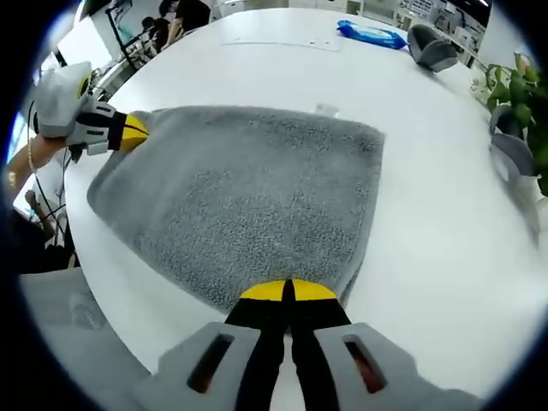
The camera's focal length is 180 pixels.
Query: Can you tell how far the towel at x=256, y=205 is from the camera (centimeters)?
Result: 12.9 centimeters.
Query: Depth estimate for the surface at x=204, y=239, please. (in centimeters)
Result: 12.1 centimeters.
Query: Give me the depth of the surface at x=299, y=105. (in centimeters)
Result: Its depth is about 18.5 centimeters.
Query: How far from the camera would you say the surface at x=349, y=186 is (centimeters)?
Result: The surface at x=349, y=186 sits about 13.4 centimeters away.
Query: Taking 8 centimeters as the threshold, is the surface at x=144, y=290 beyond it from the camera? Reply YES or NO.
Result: YES
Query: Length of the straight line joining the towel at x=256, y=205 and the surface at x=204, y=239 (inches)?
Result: It comes to 1.8 inches.
